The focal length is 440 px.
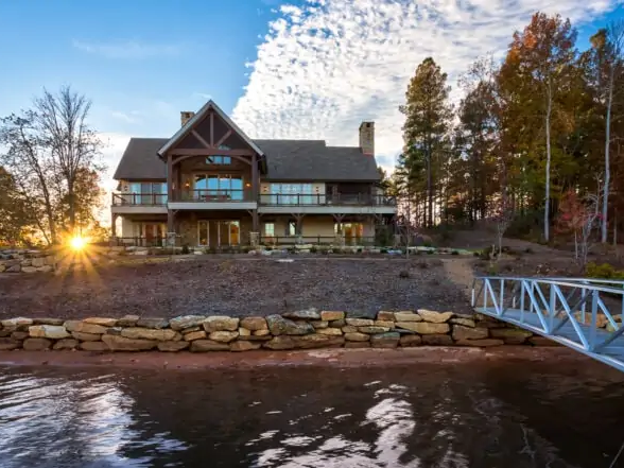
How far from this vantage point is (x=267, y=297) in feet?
41.3

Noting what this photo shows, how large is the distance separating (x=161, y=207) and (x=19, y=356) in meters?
16.0

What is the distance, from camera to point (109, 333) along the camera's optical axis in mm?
10307

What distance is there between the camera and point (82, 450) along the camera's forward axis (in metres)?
5.55

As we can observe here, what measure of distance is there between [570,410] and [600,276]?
24.4ft

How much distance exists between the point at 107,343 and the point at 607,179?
24072 millimetres

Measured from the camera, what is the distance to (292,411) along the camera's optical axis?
6598mm

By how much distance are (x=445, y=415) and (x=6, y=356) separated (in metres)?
9.44

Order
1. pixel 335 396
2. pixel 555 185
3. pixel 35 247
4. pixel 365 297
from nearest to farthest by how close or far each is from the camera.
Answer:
pixel 335 396 < pixel 365 297 < pixel 35 247 < pixel 555 185

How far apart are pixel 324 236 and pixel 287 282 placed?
1363 centimetres

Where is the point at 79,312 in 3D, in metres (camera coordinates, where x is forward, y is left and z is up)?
(11.96, 6.06, -2.05)

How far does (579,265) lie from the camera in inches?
559

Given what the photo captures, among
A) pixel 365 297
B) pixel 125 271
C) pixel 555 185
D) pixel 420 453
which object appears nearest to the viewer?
pixel 420 453

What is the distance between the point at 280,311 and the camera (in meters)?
11.3

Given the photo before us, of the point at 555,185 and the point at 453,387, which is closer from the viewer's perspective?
the point at 453,387

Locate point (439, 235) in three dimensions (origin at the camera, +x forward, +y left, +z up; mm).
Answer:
(30174, -8948, -73)

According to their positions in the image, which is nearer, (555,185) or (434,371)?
(434,371)

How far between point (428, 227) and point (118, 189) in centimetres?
2238

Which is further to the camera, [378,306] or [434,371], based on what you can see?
[378,306]

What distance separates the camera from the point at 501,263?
1596 cm

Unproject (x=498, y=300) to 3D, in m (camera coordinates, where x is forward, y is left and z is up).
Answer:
(11.75, -5.12, -1.83)

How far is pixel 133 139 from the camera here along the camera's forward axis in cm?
3157

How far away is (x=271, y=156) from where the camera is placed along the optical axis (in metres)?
30.7
